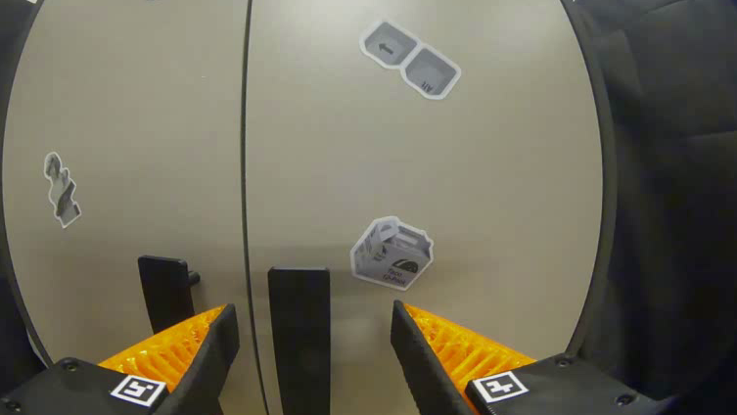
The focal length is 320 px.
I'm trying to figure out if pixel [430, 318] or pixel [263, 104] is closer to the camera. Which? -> pixel [430, 318]
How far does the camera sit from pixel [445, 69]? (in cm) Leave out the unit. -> 17.4
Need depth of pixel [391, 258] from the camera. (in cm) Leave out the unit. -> 17.9
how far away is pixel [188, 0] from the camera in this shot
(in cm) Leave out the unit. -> 15.0
